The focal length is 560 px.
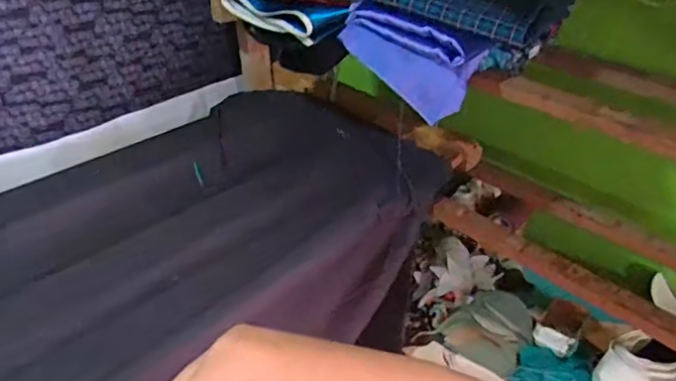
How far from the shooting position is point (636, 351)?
2.854 ft

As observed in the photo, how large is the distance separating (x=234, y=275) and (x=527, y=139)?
3.075 feet

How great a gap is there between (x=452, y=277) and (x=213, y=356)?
0.885m

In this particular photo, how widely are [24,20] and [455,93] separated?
780 mm

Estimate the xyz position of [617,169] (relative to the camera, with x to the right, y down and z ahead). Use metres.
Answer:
(0.582, -0.045, 1.177)

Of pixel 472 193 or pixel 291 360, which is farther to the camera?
pixel 472 193

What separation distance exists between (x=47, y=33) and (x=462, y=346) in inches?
36.71

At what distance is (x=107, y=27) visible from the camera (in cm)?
109.0

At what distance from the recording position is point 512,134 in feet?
4.781

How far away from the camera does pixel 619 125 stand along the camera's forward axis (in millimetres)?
638

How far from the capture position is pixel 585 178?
128.9 centimetres

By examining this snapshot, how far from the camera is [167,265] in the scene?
2.534 feet

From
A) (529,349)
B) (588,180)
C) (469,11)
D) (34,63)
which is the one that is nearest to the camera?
(469,11)

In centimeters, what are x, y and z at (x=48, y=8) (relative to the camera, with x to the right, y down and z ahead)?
(-52.6, -33.0, 100.2)

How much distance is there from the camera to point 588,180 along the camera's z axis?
128.1cm

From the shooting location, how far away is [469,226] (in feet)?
2.870

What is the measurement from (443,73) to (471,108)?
0.910 m

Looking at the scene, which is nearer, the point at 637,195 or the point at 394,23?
the point at 394,23

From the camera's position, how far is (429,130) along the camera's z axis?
1.057 m

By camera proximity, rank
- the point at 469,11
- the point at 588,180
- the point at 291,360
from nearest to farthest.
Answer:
1. the point at 291,360
2. the point at 469,11
3. the point at 588,180

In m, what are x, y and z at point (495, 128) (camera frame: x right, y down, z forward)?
(0.424, -0.168, 1.515)

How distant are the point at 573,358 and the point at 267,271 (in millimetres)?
511

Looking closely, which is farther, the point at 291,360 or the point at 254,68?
the point at 254,68
